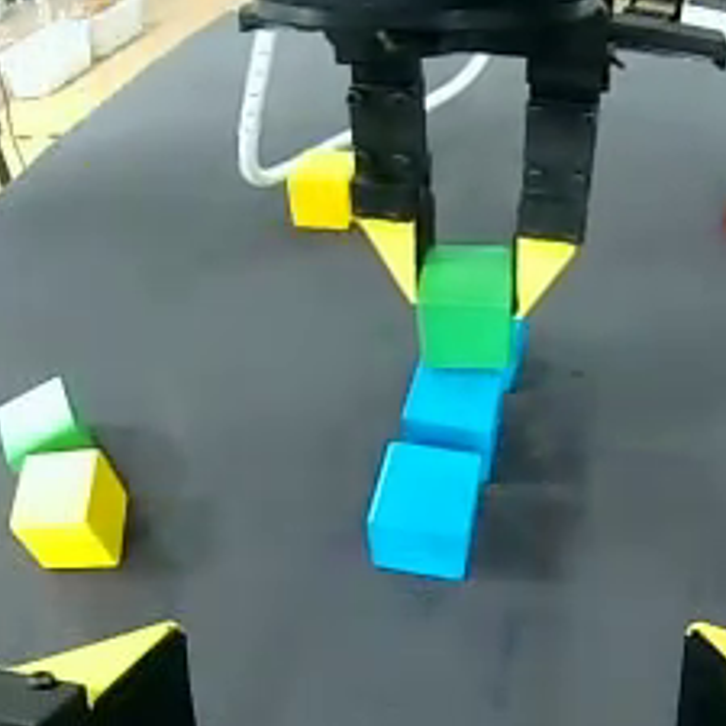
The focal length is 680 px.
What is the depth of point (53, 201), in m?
0.366
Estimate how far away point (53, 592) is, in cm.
20.1
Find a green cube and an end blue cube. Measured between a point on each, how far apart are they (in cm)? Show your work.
Green cube: at (463, 282), depth ≈ 22.0 cm
End blue cube: at (427, 492), depth ≈ 20.1 cm
Offset across the image ≈ 6.6 cm
Depth offset = 22.0 - 20.1 = 1.9 cm
Straight-line distance = sqrt(offset across the image^2 + depth offset^2) = sqrt(6.6^2 + 1.9^2) = 6.9 cm
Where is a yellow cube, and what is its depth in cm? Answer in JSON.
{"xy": [69, 514], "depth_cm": 18.9}
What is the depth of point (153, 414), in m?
0.255
